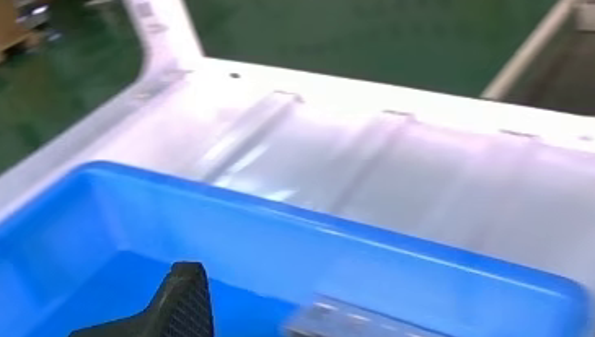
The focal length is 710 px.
Which is farther from the spot the photo was taken from, pixel <264, 212> or pixel <4, 46>? Reply in plain English. Between pixel <264, 212> and pixel <4, 46>, the greater distance from the camera belongs to pixel <4, 46>.
Camera distance of pixel <80, 262>, in centimeters? Reply in plain English. Looking through the camera, pixel <80, 262> is about 51.7 cm away.
Compute the depth of pixel <113, 12> in camera coordinates. I need it in centimeters. Reply in plain English. Pixel <113, 12> lies at roughly 531.9 cm from the camera.
Which is nearer in depth, pixel <437, 131> or pixel <576, 82>? Reply in plain English. Between pixel <437, 131> and pixel <576, 82>, the one more in the foreground is pixel <437, 131>.
Let me know the depth of pixel <470, 209>. I need it in centimeters. Reply in plain English. The depth of pixel <470, 209> is 52.5 cm.
Distance from pixel <437, 131> to pixel <576, 82>, in centimeters? Reply in plain English. The distance of pixel <576, 82> from pixel <437, 131> is about 80.0 cm.
